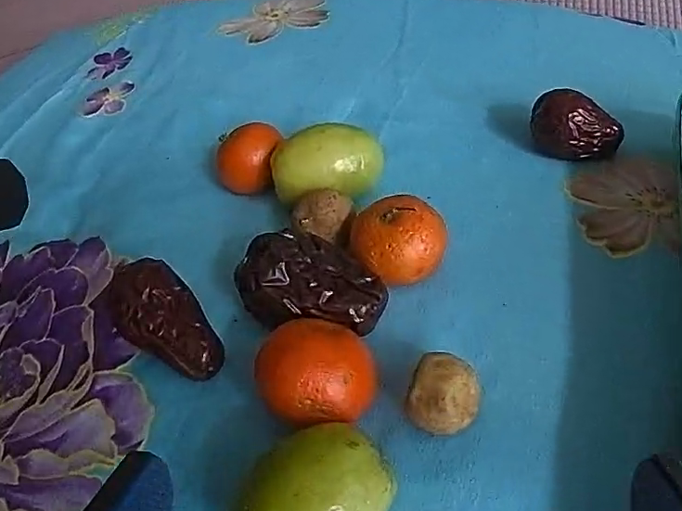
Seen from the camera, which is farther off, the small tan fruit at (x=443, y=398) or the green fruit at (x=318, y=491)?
the small tan fruit
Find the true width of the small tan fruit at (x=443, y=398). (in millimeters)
22 mm
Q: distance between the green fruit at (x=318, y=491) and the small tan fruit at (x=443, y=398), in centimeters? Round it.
5 cm
